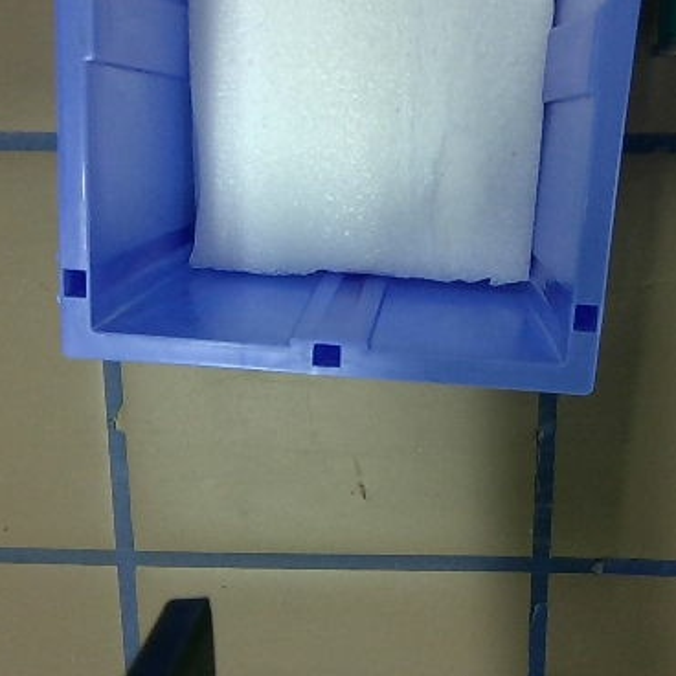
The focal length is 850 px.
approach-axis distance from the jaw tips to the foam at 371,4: 24.2 cm
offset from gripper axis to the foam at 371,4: 2.7 cm left, then 16.9 cm up
